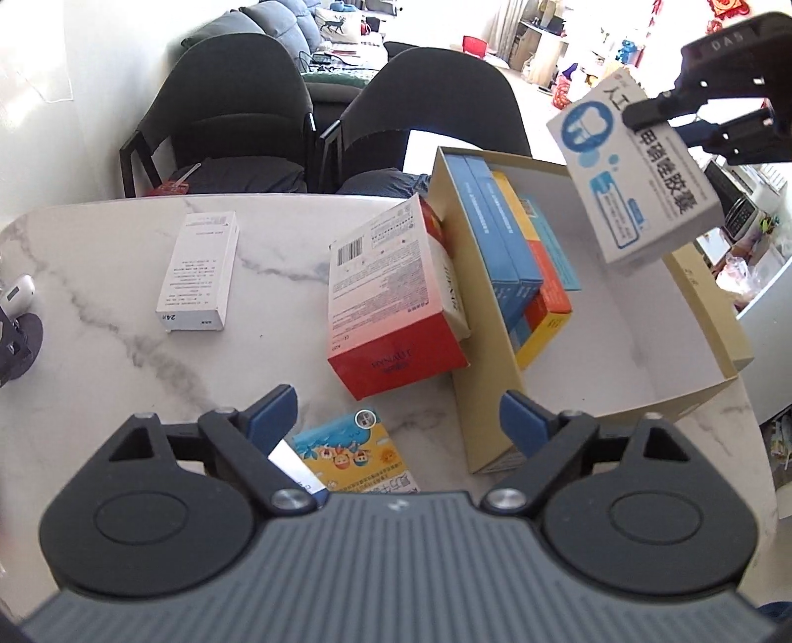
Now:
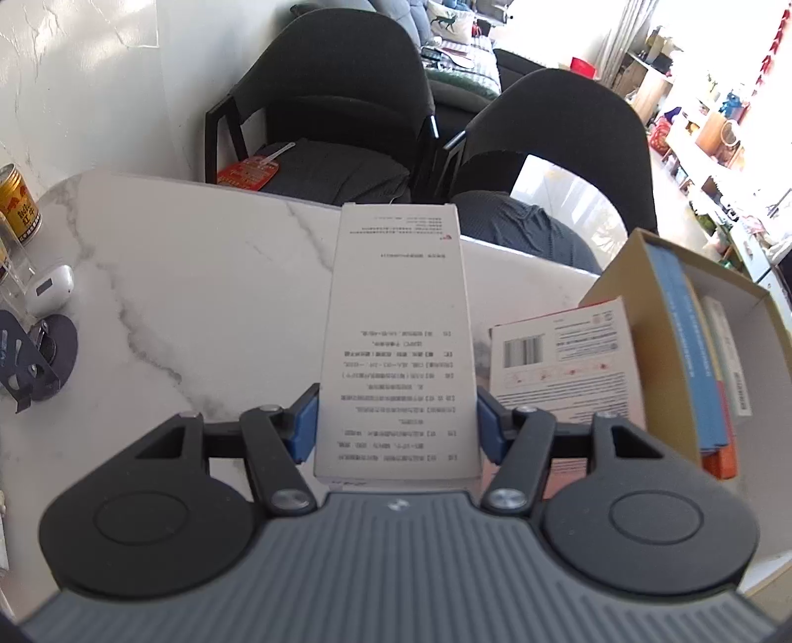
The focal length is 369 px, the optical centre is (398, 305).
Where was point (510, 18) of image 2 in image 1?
[400, 10]
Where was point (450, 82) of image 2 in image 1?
[333, 82]
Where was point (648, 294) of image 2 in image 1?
[448, 189]
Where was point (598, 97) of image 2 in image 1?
[460, 65]
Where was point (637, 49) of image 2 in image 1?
[530, 16]
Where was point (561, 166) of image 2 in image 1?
[439, 134]
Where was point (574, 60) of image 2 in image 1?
[466, 37]
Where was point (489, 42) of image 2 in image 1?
[379, 37]
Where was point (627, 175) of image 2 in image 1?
[500, 127]
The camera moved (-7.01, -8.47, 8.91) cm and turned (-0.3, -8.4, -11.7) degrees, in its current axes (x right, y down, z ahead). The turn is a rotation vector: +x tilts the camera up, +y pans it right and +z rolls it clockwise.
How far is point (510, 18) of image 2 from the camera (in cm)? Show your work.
Match in image 1: (400, 10)
Lens distortion: too large to triangulate
Depth by eye ≈ 292.4 cm
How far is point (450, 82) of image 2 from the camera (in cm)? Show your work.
Match in image 1: (333, 82)
Lens distortion: too large to triangulate
Depth by eye ≈ 90.3 cm
